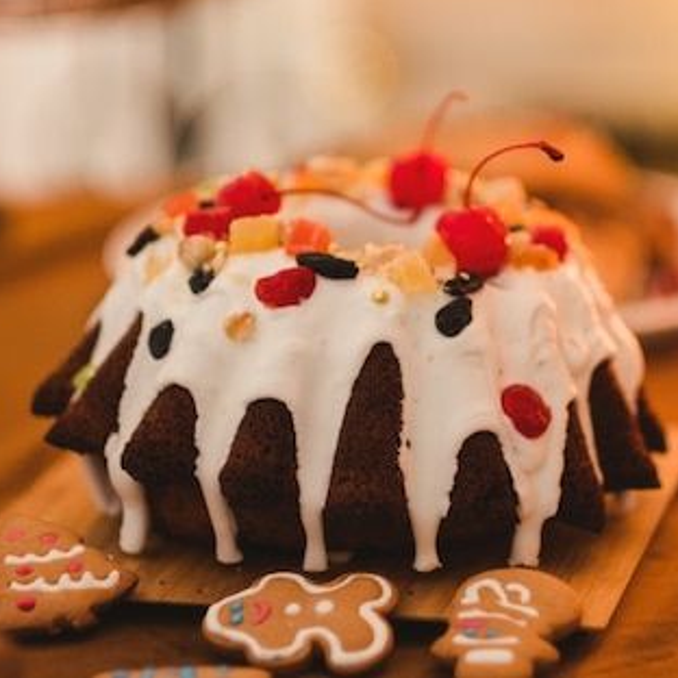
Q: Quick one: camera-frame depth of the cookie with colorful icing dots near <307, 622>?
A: ~793mm
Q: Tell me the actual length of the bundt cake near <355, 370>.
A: ~207mm
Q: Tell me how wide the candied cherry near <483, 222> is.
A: ~22mm
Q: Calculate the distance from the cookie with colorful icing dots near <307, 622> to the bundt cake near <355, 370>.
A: ~93mm
